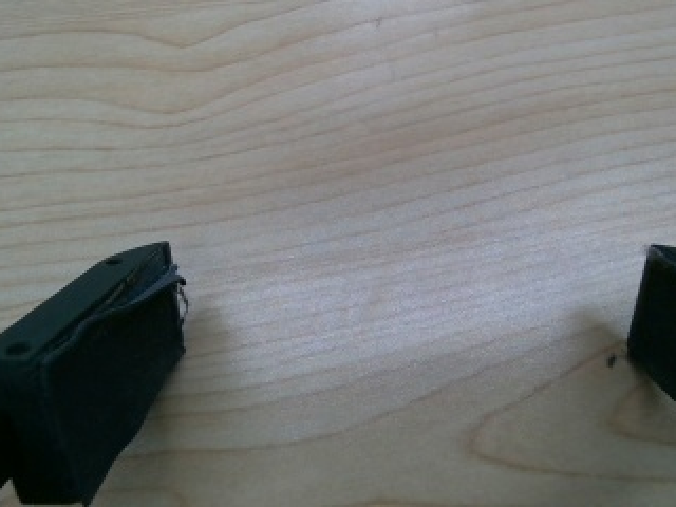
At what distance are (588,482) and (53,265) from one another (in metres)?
0.130

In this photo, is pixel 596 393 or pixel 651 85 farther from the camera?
pixel 651 85

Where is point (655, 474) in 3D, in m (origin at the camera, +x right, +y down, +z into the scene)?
(0.064, 0.044, 0.089)

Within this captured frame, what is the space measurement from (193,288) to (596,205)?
0.102 meters

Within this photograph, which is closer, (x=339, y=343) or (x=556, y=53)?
(x=339, y=343)

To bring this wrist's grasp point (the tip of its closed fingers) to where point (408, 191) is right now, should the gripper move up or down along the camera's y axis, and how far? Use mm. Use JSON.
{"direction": "up", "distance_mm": 24}

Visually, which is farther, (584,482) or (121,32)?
(121,32)

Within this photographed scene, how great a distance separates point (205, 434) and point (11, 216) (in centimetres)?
7.7

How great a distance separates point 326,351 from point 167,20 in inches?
4.55

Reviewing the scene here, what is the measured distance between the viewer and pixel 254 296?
10.8 cm

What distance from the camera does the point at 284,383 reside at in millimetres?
100

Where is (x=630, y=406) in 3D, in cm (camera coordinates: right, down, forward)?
(6.2, 3.2, 9.4)

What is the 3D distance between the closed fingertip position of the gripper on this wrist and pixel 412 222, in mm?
16

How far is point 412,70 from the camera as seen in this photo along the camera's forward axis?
133mm

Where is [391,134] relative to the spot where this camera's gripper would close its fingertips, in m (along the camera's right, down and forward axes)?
(0.000, -0.040, 0.011)

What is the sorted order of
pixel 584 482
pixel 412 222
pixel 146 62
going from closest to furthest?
pixel 584 482 → pixel 412 222 → pixel 146 62

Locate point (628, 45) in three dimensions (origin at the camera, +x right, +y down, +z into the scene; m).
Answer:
(0.087, -0.062, 0.133)

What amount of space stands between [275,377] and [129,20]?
121mm

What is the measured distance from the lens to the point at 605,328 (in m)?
0.101

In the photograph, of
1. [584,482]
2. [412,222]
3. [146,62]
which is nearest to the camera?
[584,482]

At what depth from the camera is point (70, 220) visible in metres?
0.119

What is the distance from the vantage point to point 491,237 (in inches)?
4.37

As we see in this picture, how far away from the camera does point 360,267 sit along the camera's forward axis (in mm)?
110

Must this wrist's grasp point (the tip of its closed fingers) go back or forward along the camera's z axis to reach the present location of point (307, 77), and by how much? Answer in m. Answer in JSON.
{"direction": "forward", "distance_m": 0.021}

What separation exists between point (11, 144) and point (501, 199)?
0.438 ft

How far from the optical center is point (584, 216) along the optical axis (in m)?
0.112

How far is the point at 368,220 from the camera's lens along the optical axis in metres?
0.114
